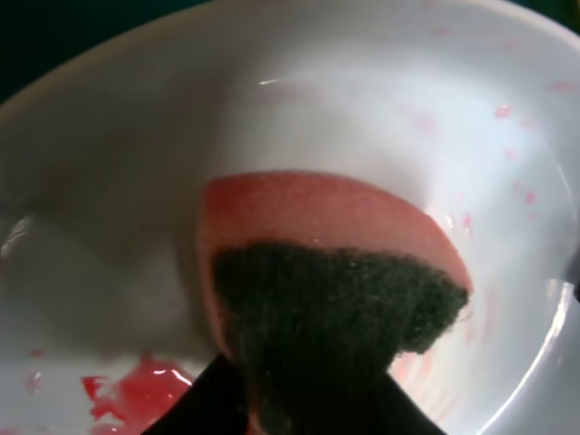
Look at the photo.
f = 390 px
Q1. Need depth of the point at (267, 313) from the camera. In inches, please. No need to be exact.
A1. It's roughly 3 in from the lens.

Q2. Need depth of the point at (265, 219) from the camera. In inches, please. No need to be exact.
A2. It's roughly 3 in from the lens.

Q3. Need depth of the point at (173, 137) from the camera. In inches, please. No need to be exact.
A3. It's roughly 3 in from the lens.

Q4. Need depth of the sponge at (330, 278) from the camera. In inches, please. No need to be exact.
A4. It's roughly 3 in from the lens.

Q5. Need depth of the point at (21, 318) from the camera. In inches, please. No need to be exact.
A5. It's roughly 3 in from the lens.

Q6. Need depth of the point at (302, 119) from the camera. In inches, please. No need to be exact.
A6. It's roughly 3 in from the lens.

